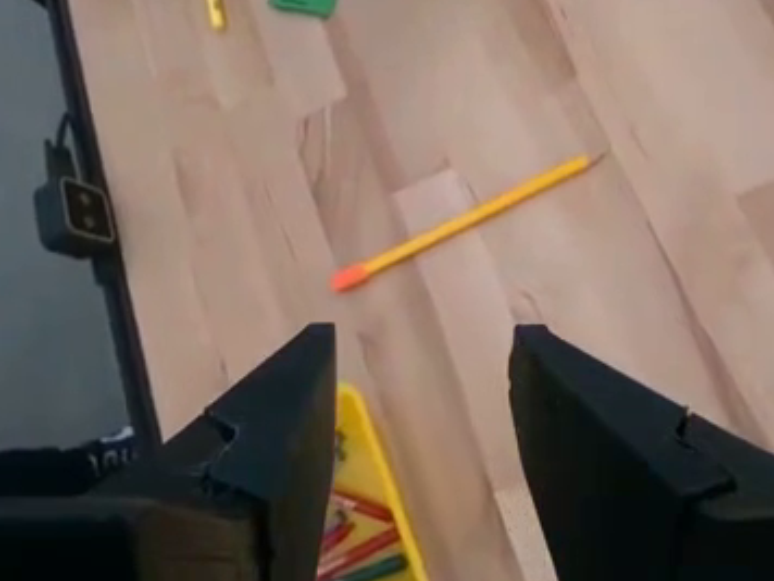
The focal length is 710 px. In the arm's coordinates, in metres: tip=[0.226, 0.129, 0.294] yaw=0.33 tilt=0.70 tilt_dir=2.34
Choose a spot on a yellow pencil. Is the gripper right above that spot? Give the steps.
Yellow pencil: at (353, 277)
Where the gripper would land: (569, 405)
Gap right in the picture ≈ -0.125 m
Gap up in the picture ≈ 0.078 m
Picture right, in the arm's axes = (cos(yaw), sin(yaw)) = (cos(0.33), sin(0.33)) = (0.946, 0.324)
Picture up, in the arm's axes = (-sin(yaw), cos(yaw)) = (-0.324, 0.946)
Move = gap right * picture right + gap up * picture up = -0.125 * (0.946, 0.324) + 0.078 * (-0.324, 0.946) = (-0.144, 0.033) m
New position = tip + move = (0.226, 0.129) + (-0.144, 0.033) = (0.082, 0.162) m
Distance to move = sqrt((-0.144)^2 + 0.033^2) = 0.148 m
Lined up (within 0.02 m)? 0.148 >= 0.02, so no
